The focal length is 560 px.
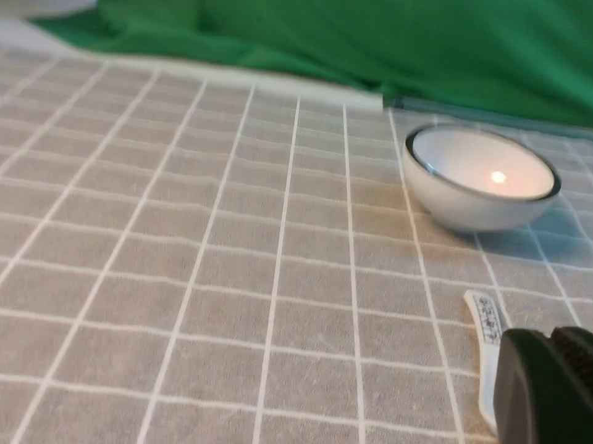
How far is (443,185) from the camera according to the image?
36.7cm

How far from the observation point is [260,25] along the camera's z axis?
1.966 feet

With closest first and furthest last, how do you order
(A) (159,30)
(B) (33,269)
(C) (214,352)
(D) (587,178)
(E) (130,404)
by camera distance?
1. (E) (130,404)
2. (C) (214,352)
3. (B) (33,269)
4. (D) (587,178)
5. (A) (159,30)

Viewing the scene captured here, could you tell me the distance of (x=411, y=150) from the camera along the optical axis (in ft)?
1.347

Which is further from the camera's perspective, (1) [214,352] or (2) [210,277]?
(2) [210,277]

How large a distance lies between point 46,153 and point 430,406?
13.14 inches

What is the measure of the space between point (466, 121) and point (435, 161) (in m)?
0.199

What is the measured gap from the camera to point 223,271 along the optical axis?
34.9 centimetres

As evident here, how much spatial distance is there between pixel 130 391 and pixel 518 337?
0.209 meters

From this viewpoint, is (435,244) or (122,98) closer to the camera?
(435,244)

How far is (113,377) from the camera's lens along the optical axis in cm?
27.3

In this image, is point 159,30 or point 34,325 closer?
point 34,325

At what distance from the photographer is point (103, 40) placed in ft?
2.010

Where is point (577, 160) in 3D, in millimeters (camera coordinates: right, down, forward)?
(294, -64, 573)

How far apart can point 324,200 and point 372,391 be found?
0.185 m

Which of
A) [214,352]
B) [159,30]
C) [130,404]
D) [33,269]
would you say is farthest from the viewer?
[159,30]

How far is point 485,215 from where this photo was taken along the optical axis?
1.202ft

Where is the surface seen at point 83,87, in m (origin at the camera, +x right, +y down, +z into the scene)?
(-0.202, -0.128, 0.547)

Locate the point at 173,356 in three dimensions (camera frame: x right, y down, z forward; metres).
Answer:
(-0.062, 0.069, 0.288)

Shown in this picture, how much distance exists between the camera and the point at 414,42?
0.597 meters

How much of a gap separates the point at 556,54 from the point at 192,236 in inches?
18.24

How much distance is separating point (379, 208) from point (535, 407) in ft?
1.162

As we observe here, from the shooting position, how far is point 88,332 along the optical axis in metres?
0.295
